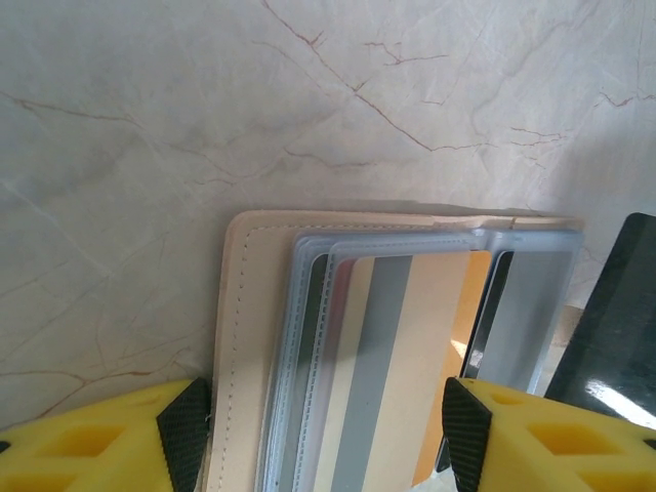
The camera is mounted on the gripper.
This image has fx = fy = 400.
- Distance of the point at (458, 453) from the lens? A rough figure will do.
- 0.08 m
- Can you tell if the point at (467, 267) is more than 0.085 m away from the camera? Return a boolean.
- True
- Which is farther from the spot the photo was taken from, the point at (367, 112) or the point at (33, 405)?
- The point at (367, 112)
- Identify whichever of the point at (409, 456) and the point at (210, 195) lies farther from the camera.
- The point at (409, 456)
- Say the depth of the point at (528, 23). A rough figure will do.
- 0.12 m
- Report the point-to-point distance between the point at (367, 112) and the point at (409, 456). A rough figure will do.
- 0.11 m
- Find the real distance, not the image one, between the point at (467, 267) and the point at (458, 453). A rough figure will do.
- 0.06 m
- How far apart, point to point, are the point at (33, 405) and the point at (528, 23)? A rough figure will do.
- 0.15 m
